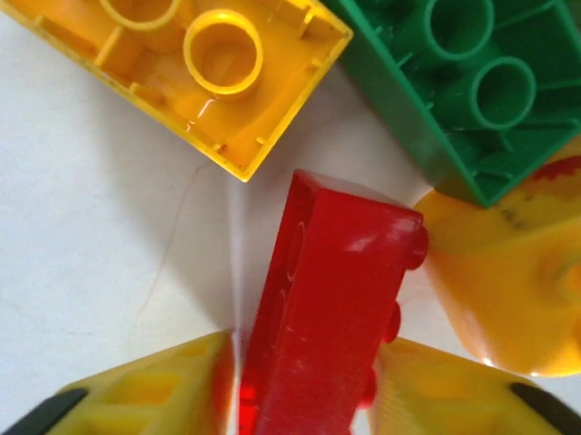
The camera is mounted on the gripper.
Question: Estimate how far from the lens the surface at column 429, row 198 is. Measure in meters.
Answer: The z-distance from the camera to the surface at column 429, row 198 is 0.089 m.

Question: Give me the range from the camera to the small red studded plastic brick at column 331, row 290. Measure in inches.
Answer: The z-distance from the camera to the small red studded plastic brick at column 331, row 290 is 2.3 in.

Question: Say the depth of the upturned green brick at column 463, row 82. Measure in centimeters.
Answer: From the viewpoint of this photo, the upturned green brick at column 463, row 82 is 6.8 cm away.

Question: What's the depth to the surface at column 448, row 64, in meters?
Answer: Measured from the camera, the surface at column 448, row 64 is 0.068 m away.

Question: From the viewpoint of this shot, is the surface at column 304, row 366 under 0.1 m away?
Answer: yes

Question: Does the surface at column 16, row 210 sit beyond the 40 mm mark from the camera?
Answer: yes

